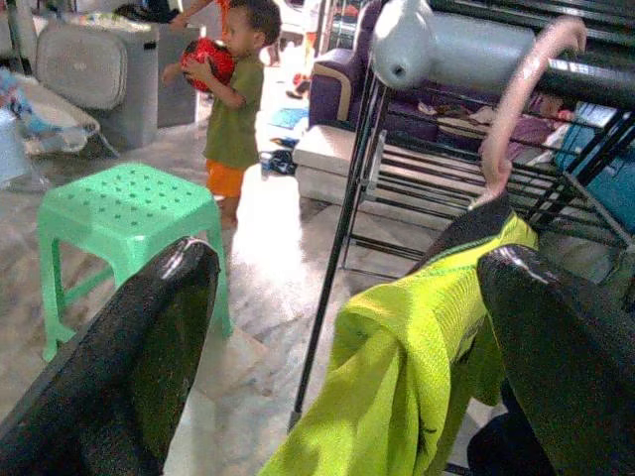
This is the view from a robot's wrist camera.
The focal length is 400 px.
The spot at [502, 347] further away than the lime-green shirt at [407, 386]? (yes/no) No.
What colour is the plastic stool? The stool is light green.
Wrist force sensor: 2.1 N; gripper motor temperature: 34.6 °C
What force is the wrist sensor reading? 2.1 N
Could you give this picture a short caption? Robot gripper near hanging clothing as a child plays
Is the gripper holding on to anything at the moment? No, its black fingers are open, with a bright yellow-green garment hanging between them.
